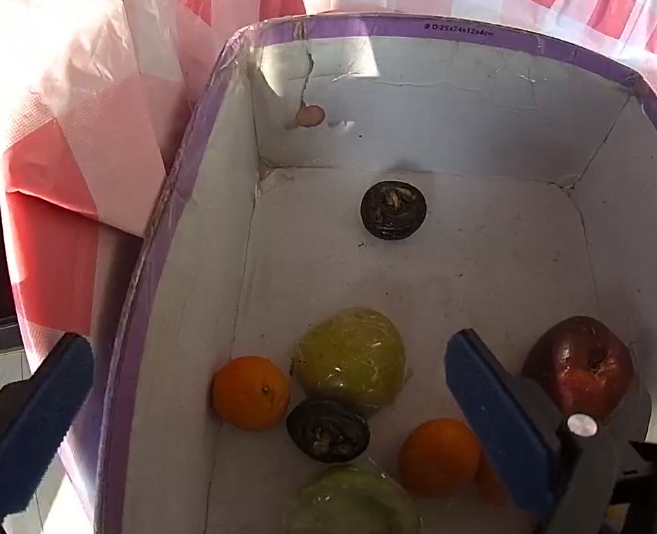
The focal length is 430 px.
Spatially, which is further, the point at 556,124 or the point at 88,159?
the point at 556,124

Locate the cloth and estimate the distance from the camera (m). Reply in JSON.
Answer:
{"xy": [63, 120], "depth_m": 0.094}

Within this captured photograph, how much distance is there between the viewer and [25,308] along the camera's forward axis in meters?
0.090

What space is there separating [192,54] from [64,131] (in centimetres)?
12.8

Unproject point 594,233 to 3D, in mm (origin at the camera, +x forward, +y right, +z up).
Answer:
(259, 186, 17)

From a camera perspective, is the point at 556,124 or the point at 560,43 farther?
the point at 556,124

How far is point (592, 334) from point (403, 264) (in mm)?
120

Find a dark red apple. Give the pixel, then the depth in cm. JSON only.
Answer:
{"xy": [581, 376], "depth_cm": 18.2}

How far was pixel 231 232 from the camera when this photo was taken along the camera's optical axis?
0.219 m

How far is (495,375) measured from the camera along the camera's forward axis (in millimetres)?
91

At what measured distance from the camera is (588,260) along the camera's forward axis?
26.1 cm

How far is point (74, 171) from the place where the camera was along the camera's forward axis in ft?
0.327

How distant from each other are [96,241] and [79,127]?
36 millimetres

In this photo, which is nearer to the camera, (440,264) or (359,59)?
(359,59)

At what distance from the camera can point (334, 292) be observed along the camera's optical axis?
0.251 meters

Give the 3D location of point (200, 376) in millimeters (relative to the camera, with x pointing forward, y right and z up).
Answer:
(186, -57, -51)

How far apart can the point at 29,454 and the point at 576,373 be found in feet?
0.709

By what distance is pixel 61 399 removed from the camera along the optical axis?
3.20 inches

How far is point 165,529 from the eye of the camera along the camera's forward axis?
0.141m
